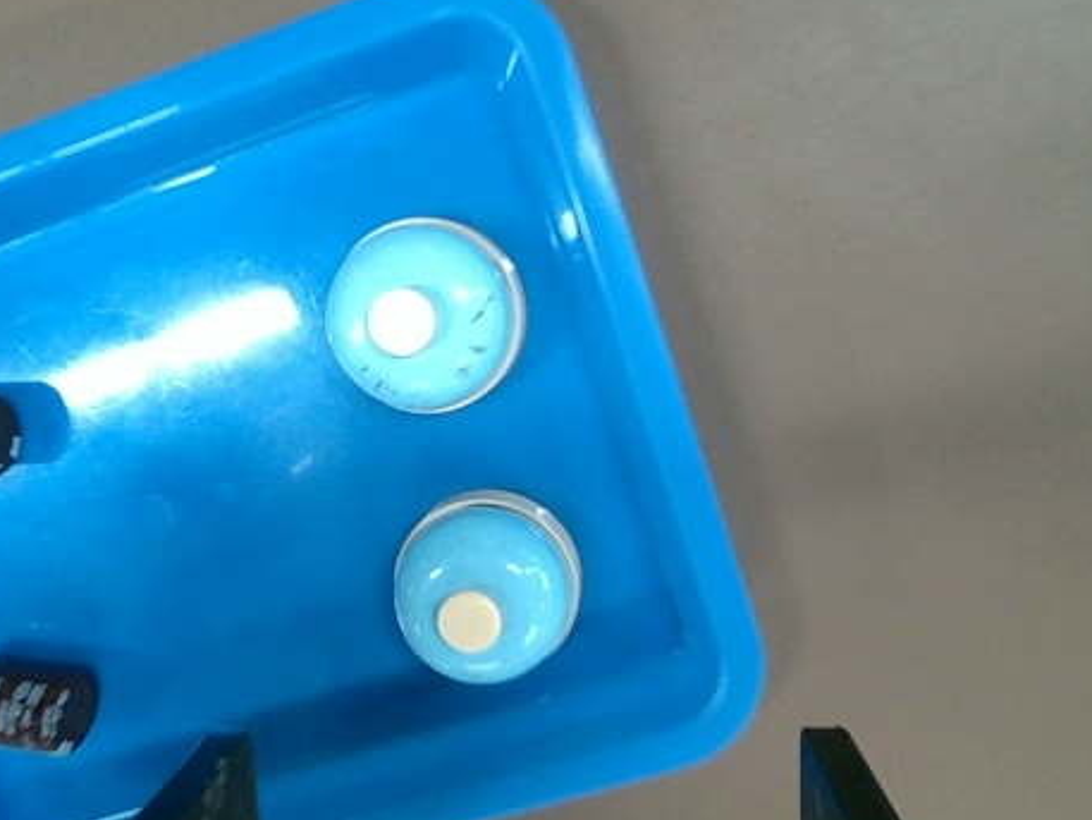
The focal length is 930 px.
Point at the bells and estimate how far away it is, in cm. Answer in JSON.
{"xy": [426, 316], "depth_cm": 27.0}
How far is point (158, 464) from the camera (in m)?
0.328
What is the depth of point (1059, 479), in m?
0.311
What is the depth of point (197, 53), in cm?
30.8
